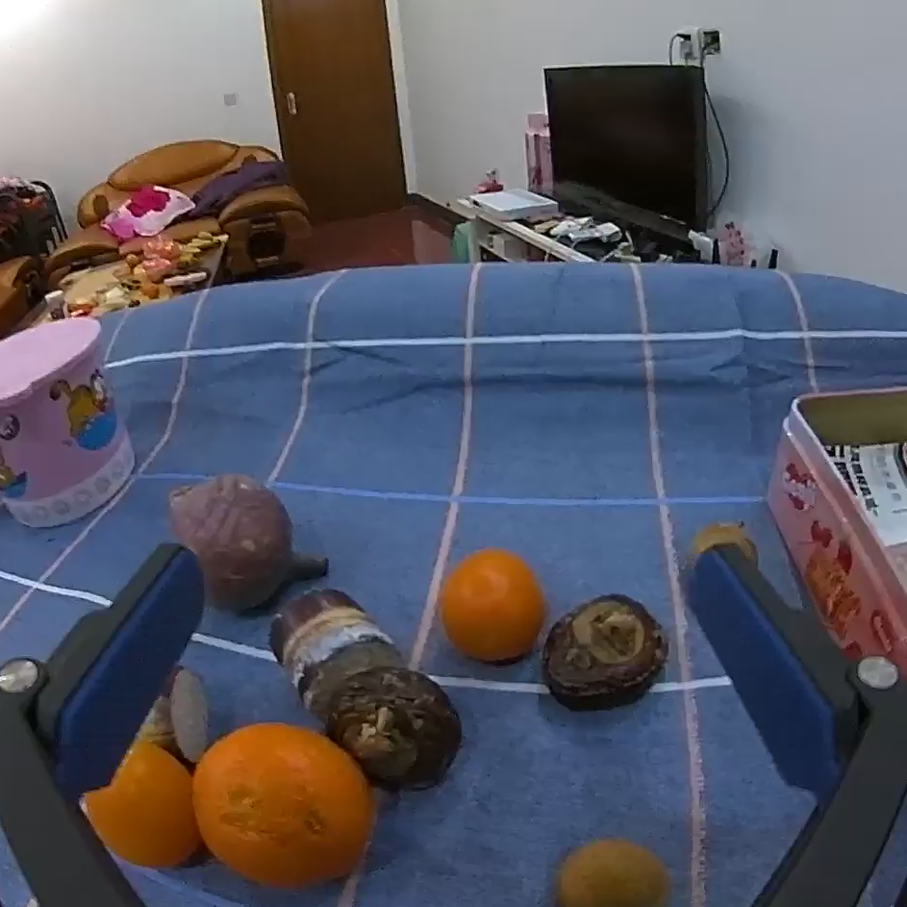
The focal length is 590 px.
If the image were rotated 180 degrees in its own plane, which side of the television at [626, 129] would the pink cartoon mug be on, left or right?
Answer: right
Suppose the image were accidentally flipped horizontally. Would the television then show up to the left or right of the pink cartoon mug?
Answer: left
